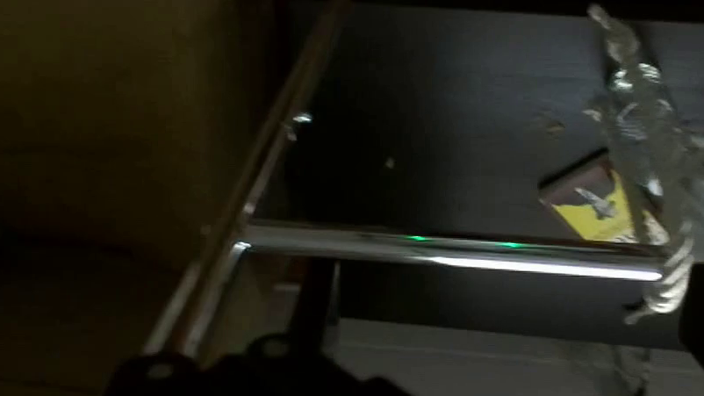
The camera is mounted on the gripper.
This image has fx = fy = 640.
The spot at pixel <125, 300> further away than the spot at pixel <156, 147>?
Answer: Yes
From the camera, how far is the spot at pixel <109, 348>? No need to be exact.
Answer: 103 cm
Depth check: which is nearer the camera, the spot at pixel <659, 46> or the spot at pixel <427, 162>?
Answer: The spot at pixel <659, 46>
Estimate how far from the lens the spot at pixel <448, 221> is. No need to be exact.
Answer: 95 cm
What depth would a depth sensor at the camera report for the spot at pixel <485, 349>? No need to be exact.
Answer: 152 cm
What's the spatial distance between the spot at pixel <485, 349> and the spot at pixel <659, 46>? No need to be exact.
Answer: 96 cm
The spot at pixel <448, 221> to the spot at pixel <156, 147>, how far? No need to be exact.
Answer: 43 cm
